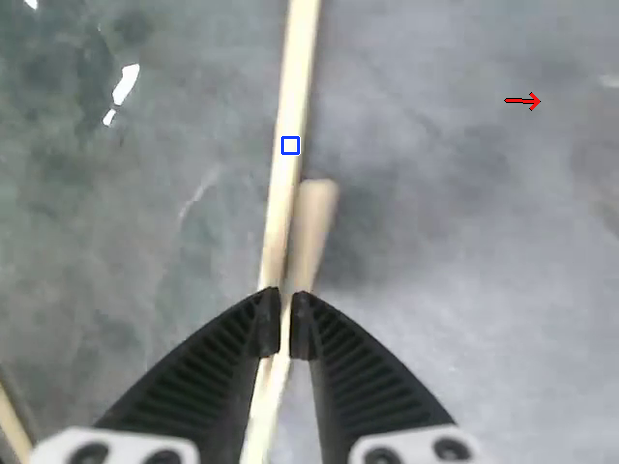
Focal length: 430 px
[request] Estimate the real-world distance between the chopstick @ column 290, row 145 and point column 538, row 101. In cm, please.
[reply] 5.8 cm
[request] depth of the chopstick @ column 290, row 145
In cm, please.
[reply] 10.2 cm
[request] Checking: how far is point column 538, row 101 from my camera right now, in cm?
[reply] 10.1 cm
